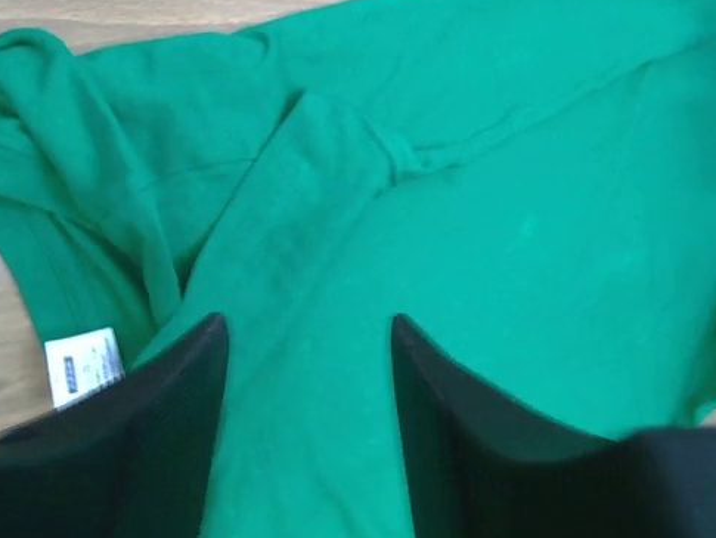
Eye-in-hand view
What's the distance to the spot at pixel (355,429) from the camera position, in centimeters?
Looks like 31.5 cm.
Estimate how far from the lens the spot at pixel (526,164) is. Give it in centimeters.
That's 36.8 cm.
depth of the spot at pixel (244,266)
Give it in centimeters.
Its depth is about 26.4 cm.
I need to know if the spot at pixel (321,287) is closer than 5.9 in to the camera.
no
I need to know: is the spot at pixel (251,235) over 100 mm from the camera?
yes
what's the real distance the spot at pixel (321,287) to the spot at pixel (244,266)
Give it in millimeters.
About 49 mm, straight-line.
